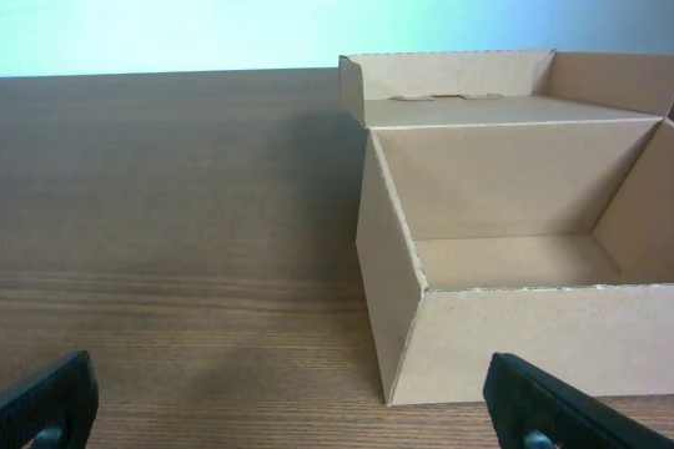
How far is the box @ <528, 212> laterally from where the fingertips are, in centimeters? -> 17.9 cm right
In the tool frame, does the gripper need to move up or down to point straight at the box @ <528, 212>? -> down
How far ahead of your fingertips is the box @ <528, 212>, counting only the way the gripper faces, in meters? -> 0.215 m
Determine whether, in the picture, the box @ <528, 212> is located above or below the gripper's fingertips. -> above
